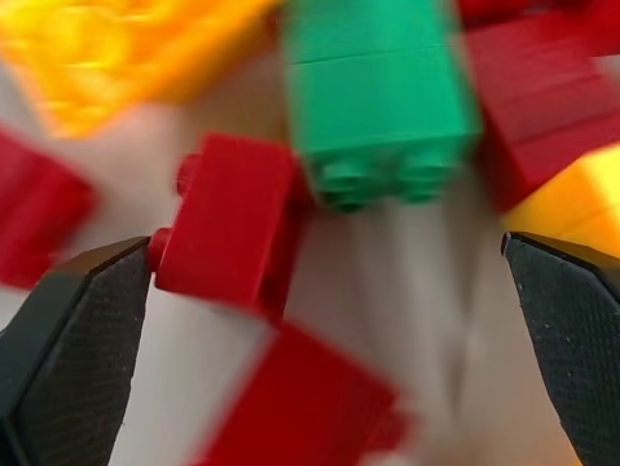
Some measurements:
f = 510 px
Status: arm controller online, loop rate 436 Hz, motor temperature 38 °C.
Is the camera more than 20cm away from the point at <425, 135>?
Answer:
No.
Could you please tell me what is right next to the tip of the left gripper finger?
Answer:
A red studded brick is right next to the tip of the left gripper finger.
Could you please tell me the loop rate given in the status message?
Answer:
436 Hz
From where the camera is, is the point at <96, 322> the more distant one compared to the point at <517, 17>?
Answer:
No.
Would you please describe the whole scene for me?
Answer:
Several red, green and yellow-orange toy building bricks are scattered on a pale surface. Two dark gripper fingers reach in from the left and right edges of the view. Much of the picture is blurry.
What is the depth value of the point at <470, 339> in cm? Just the number.
Answer:
11.3
In this picture, how far from the camera is the small red brick near <228, 224> in cm? Just the number.
Answer:
9.5
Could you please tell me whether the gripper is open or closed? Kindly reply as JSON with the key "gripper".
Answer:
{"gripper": "open"}
